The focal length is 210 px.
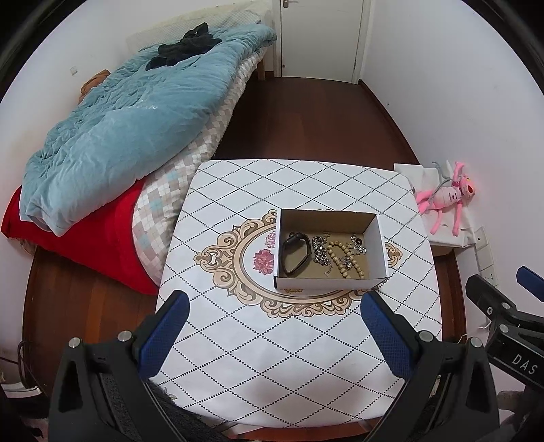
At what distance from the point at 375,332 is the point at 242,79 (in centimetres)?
117.7

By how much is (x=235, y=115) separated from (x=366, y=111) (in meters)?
1.10

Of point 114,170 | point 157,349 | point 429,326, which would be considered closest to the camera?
point 157,349

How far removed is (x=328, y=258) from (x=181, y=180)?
1.286ft

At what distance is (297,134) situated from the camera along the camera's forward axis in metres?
1.26

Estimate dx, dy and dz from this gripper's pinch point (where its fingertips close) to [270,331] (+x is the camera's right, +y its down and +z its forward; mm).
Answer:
(-6, 131, 185)

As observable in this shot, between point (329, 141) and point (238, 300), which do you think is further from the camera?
point (329, 141)

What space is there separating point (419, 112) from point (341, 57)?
4.074 ft

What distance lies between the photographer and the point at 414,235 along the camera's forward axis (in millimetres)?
393

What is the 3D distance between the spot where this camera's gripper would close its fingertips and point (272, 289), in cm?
23.0

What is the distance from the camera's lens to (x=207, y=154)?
1.851 ft

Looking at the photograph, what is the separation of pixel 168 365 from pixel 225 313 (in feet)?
0.49

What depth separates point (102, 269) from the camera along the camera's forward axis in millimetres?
524

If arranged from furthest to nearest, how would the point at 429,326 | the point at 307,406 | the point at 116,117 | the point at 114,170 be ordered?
the point at 116,117
the point at 114,170
the point at 429,326
the point at 307,406

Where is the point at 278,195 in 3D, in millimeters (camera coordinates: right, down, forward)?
(11, -77, 449)

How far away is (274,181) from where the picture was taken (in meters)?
0.47

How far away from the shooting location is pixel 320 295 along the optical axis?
1.126 ft

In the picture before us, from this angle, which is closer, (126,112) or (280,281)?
(280,281)

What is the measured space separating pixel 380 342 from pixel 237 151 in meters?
1.25

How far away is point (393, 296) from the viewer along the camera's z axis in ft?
1.09

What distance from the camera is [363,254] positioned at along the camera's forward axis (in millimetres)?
375

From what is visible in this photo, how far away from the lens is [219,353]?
0.971 ft

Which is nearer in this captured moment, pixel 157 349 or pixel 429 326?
pixel 157 349

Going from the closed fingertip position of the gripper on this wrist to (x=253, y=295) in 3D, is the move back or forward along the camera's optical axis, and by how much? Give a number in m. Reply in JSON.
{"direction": "forward", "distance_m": 0.216}

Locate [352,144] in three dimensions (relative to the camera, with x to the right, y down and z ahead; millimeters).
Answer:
(513, -568, 1215)

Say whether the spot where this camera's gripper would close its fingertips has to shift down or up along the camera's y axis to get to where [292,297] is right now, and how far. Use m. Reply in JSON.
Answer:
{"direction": "down", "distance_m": 0.079}

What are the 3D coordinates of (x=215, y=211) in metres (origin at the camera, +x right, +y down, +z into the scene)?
(-0.125, -0.041, 0.432)
